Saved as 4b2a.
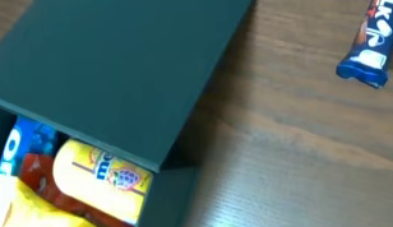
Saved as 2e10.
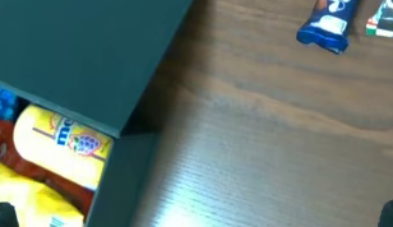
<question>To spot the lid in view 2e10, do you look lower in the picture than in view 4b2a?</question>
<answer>no</answer>
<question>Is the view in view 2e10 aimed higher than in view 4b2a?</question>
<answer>no</answer>
